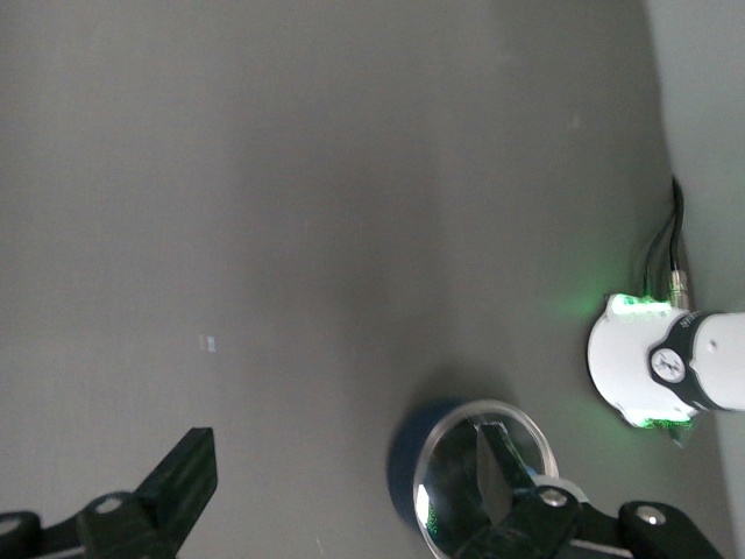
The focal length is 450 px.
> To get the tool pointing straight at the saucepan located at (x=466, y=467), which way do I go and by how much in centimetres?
right by 10.2 cm, down by 15.1 cm
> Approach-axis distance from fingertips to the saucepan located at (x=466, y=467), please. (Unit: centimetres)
28.5 cm
